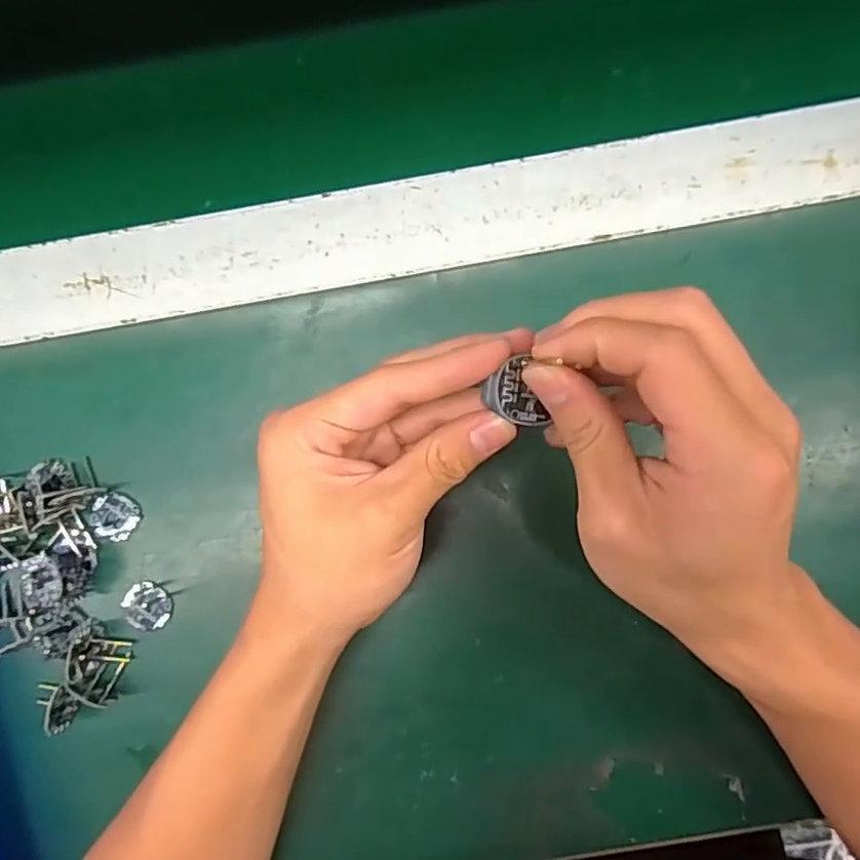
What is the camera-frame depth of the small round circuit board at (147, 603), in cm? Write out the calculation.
Edge pixels: (120, 606), (174, 606)
Physical size across the view ≈ 2.7 cm
Size in pixels = 174 - 120 = 54 px
Focal length ≈ 620 px
Depth = focal length × physical size / size in pixels = 620 × 2.7 / 54 = 31.0 cm
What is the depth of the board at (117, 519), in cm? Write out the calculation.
Edge pixels: (129, 495), (95, 537)
Physical size across the view ≈ 2.7 cm
Size in pixels = √((129 - 95)² + (537 - 495)²) = 54 px
Depth = focal length × physical size / size in pixels = 620 × 2.7 / 54 = 31.0 cm
